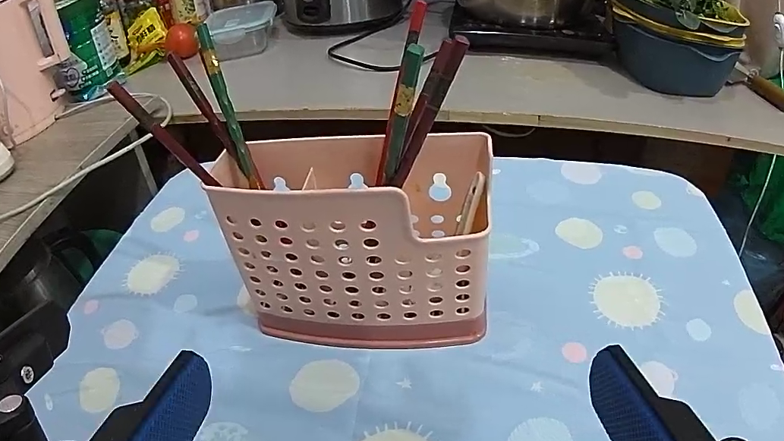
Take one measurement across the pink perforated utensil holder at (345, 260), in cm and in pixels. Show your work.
Real size ~ 15.9 cm
Edges: (347, 136), (354, 345)
Apparent size = sqrt((354 - 347)**2 + (345 - 136)**2) = 209 px
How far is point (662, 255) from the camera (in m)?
0.406
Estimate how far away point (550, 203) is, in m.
0.478
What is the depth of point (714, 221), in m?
0.445
